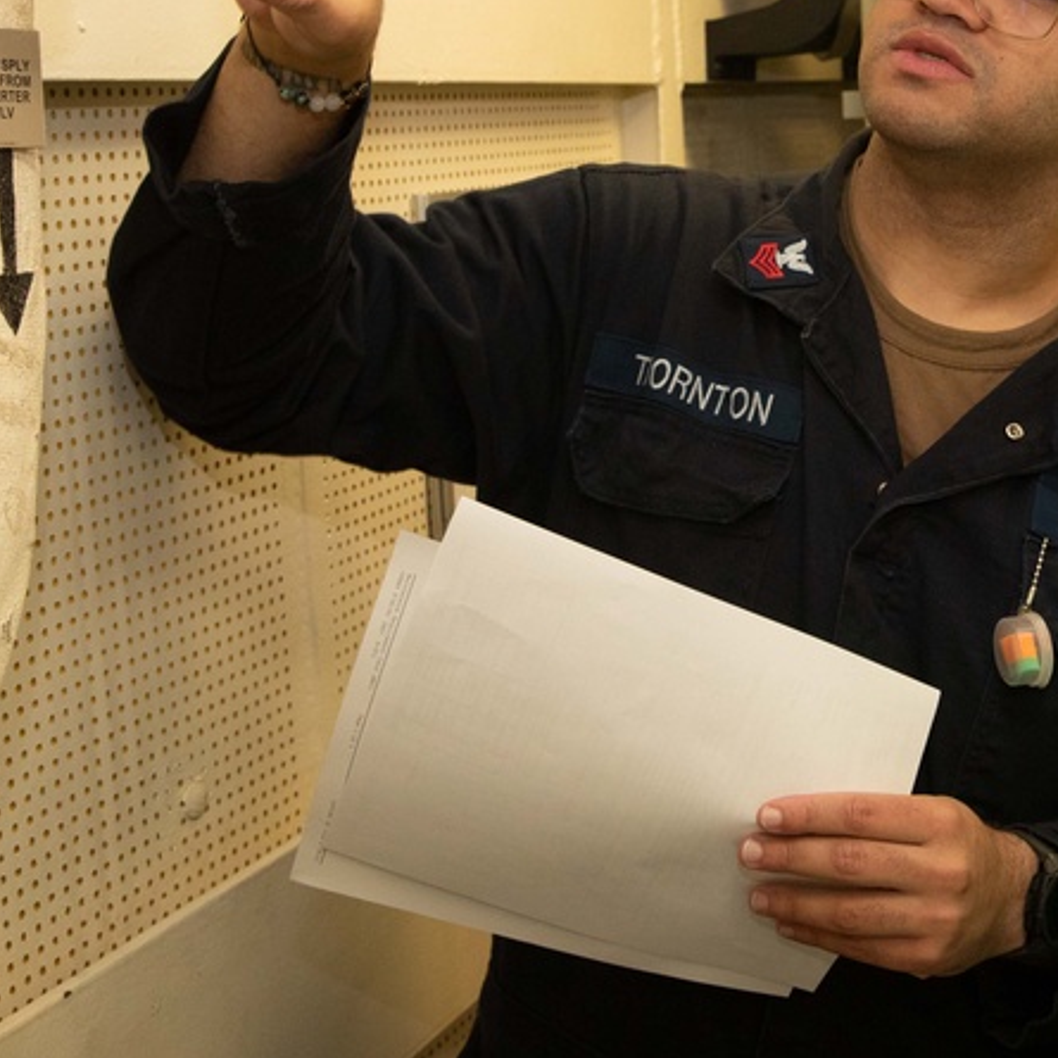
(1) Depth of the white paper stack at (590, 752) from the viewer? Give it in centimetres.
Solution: 111.8 cm
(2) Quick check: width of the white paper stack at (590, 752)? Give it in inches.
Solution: 7.0 in
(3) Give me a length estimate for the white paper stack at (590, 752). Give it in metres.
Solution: 0.258 m
